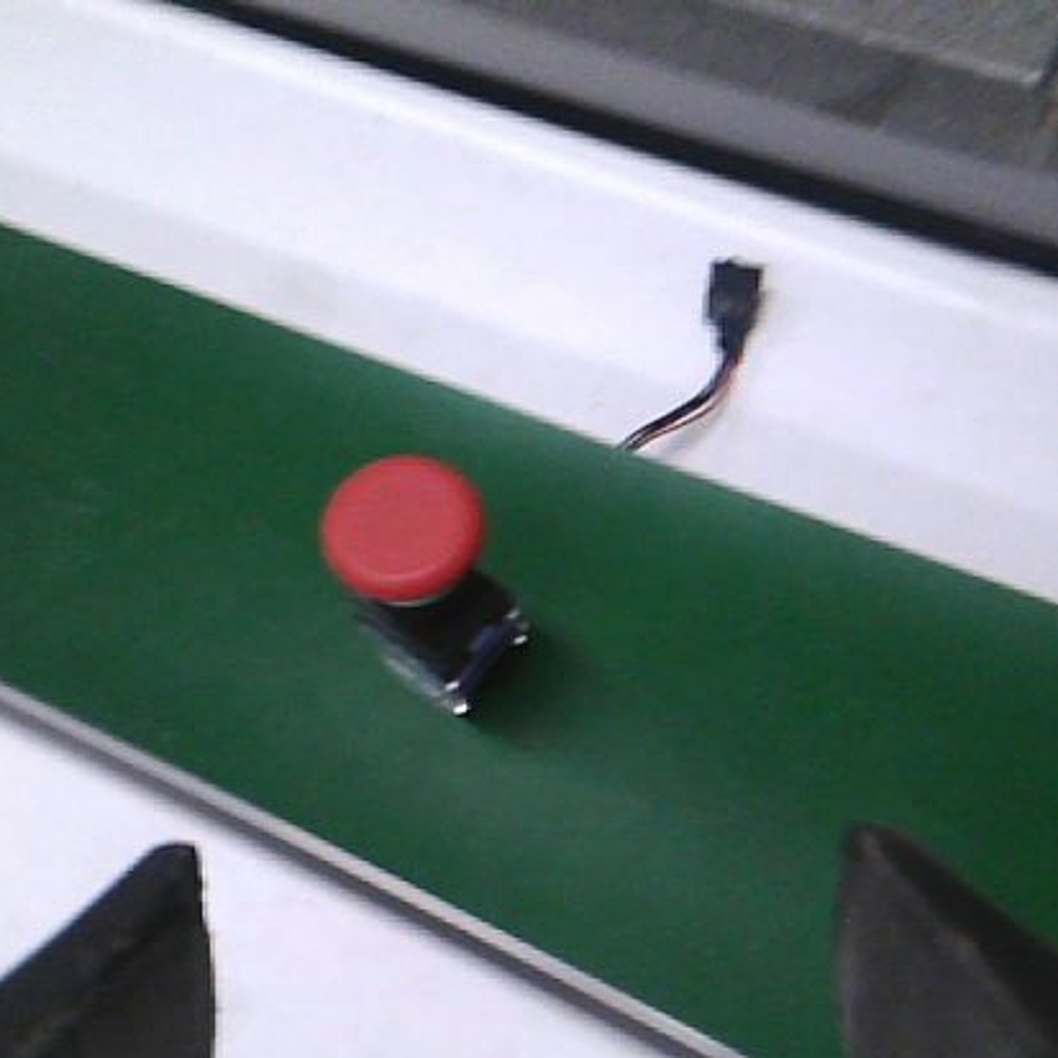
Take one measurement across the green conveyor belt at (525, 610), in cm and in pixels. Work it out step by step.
True span ≈ 14.0 cm
Endpoints: (426, 887), (587, 441)
Span in the image = √((587 − 426)² + (887 − 441)²) = 474 px
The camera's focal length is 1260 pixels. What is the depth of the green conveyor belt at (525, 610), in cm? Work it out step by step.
Distance = focal length × true span / span in the image = 1260 × 14.0 / 474 = 37.2 cm
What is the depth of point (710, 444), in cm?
45.4
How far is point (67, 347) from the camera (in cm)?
42.1
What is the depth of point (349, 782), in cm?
33.9
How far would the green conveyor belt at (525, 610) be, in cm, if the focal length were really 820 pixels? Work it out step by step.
Distance = focal length × true span / span in the image = 820 × 14.0 / 474 = 24.2 cm
